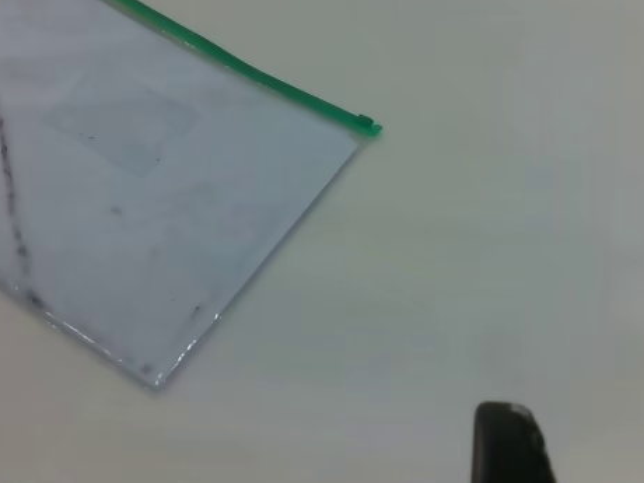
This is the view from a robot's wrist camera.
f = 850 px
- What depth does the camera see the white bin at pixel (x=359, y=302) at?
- This image doesn't seem to have a white bin in it.
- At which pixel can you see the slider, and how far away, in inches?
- (x=368, y=125), 23 inches
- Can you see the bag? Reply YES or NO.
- YES
